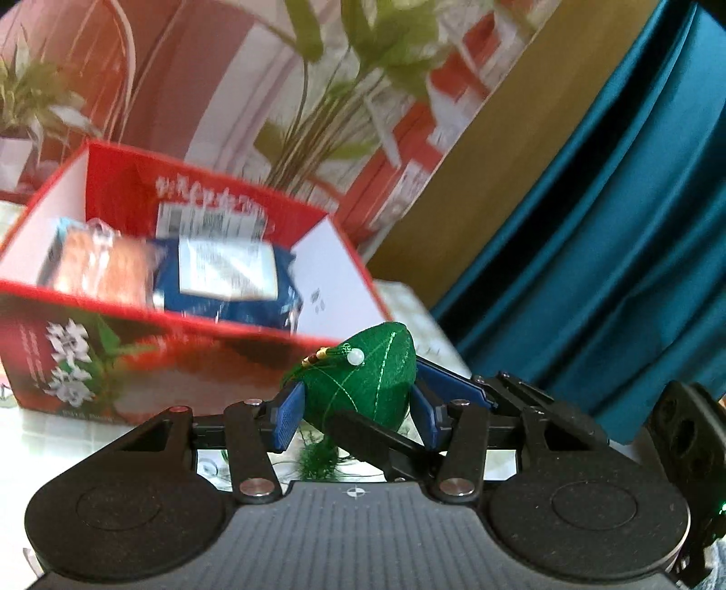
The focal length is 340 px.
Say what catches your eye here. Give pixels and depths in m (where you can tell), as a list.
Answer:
- white bead (355, 359): 0.138 m
- red box (191, 359): 0.181 m
- green thread-wrapped sachet (368, 377)
- teal curtain (613, 227): 0.415 m
- blue packet (227, 291): 0.270 m
- tassel (318, 463)

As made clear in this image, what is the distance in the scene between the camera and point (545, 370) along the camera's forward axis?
1.639 feet

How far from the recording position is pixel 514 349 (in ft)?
1.806

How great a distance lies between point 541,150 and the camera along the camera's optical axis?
24.58 inches

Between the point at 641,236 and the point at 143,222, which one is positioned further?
the point at 641,236

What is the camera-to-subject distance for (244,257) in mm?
287

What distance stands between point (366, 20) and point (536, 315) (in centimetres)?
54.5

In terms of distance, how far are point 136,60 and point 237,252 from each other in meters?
0.323

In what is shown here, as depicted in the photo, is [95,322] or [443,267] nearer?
[95,322]

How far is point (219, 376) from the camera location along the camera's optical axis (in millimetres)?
200

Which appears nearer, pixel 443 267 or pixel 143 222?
pixel 143 222

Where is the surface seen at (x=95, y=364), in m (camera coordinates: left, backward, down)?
(0.153, -0.155, 0.034)

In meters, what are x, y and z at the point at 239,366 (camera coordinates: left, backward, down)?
(0.072, -0.201, 0.037)

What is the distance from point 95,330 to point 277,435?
0.415 ft

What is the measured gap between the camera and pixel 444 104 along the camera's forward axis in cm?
48.3

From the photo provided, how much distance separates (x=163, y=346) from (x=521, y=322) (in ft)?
1.831

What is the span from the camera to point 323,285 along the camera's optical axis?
0.358m

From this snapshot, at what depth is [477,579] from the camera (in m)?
0.035
